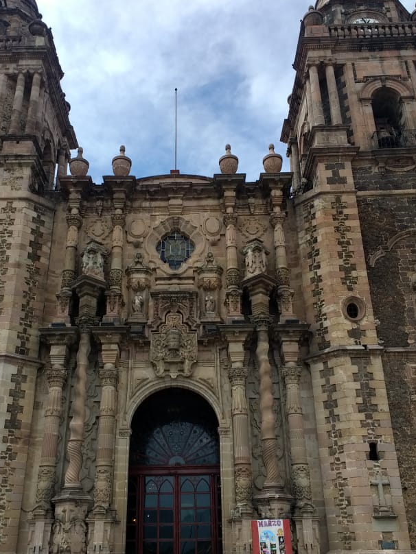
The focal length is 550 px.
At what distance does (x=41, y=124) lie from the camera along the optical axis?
791 inches

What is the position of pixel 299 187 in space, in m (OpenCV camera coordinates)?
(3.40, -3.32, 20.62)

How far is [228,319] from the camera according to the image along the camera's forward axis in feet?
51.2

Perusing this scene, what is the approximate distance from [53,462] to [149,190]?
29.1ft

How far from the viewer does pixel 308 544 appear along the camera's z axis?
12823 millimetres

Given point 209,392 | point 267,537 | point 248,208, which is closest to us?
point 267,537

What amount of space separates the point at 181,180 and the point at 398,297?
25.6ft

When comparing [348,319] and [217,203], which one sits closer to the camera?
[348,319]

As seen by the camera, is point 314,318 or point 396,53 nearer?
point 314,318

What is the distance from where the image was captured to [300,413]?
14.5m

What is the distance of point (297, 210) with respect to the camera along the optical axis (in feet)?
58.8

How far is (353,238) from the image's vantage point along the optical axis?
16.4 m

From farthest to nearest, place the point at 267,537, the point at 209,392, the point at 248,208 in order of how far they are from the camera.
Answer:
the point at 248,208
the point at 209,392
the point at 267,537

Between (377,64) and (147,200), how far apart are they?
10080mm

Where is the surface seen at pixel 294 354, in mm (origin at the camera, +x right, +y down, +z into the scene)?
(2400, 2162, 15187)

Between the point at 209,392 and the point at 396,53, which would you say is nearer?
the point at 209,392

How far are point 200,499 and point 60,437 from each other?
4134 millimetres

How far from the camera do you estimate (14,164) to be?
58.3 ft

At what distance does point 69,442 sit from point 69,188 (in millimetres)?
8045

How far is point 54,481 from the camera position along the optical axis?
13.8 metres

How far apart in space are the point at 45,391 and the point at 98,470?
284 centimetres

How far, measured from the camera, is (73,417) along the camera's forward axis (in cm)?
1444

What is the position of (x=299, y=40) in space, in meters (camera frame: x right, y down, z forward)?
(3.51, -9.12, 21.56)
